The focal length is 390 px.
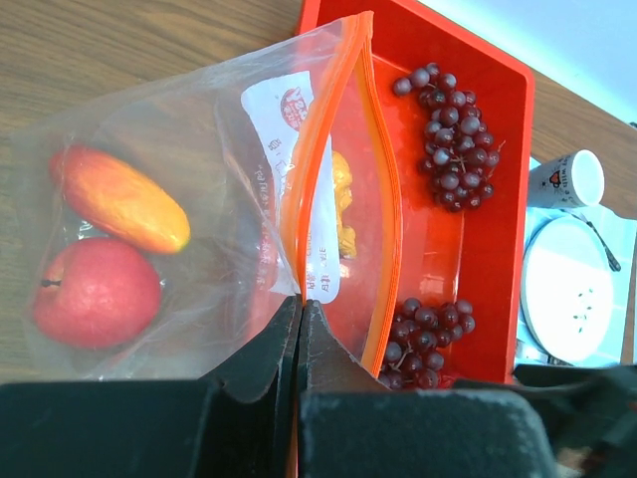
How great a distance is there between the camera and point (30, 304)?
28.9 cm

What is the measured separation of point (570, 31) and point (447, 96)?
0.24 m

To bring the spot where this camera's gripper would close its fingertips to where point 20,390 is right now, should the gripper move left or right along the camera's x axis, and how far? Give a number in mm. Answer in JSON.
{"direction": "left", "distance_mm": 18}

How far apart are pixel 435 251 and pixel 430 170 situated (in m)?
0.10

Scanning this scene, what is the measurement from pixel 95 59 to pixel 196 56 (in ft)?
0.27

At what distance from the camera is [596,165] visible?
48.0cm

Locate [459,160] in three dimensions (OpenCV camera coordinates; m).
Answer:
(0.151, -0.091, 0.434)

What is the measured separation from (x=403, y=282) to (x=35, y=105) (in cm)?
37.7

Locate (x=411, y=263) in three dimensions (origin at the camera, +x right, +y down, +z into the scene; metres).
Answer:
(0.100, 0.024, 0.447)

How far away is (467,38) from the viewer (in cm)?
40.5

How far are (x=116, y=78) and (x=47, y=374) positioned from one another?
0.24m

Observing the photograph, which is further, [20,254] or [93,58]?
[93,58]

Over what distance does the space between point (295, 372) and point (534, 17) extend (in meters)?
0.60

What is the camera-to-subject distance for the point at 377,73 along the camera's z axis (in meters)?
0.44

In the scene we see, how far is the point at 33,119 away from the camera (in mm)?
297

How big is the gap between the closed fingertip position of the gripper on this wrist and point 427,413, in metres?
0.12

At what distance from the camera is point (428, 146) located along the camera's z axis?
1.463 feet

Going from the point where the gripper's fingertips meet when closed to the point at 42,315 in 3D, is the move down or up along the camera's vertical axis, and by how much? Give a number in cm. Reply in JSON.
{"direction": "down", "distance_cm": 2.4}

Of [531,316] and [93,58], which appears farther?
[531,316]

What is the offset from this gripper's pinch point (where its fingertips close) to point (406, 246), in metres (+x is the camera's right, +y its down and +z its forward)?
(0.102, -0.020, 0.296)

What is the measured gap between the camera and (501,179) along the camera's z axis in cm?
45.1

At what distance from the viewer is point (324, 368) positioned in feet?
0.27

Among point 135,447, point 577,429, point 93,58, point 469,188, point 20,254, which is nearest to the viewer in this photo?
point 135,447

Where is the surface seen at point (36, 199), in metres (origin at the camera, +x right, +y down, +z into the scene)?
(-0.222, -0.033, 0.295)

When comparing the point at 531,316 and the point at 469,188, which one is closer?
the point at 469,188

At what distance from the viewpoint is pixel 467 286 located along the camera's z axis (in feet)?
1.53

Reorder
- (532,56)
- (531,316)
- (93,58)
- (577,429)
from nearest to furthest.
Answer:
(577,429) < (93,58) < (531,316) < (532,56)
